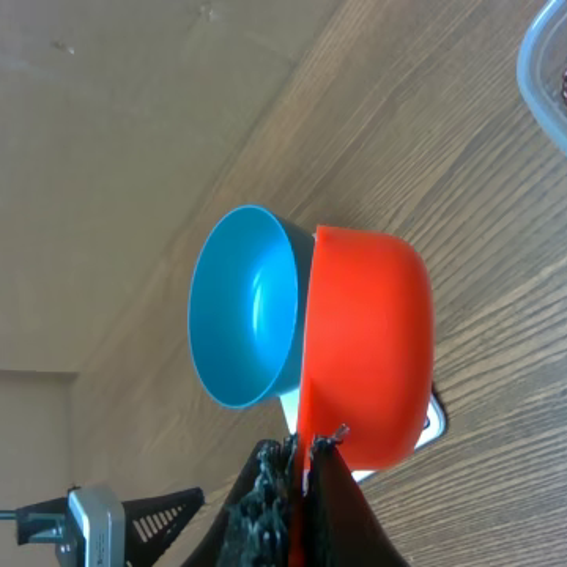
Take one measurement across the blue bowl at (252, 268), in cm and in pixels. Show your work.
Physical span ≈ 16.4 cm
Edge pixels: (237, 406), (257, 207)
Apparent span = √((257 - 237)² + (406 - 207)²) = 200 px
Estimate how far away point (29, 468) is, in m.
0.929
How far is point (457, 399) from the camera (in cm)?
37.1
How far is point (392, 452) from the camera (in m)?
0.113
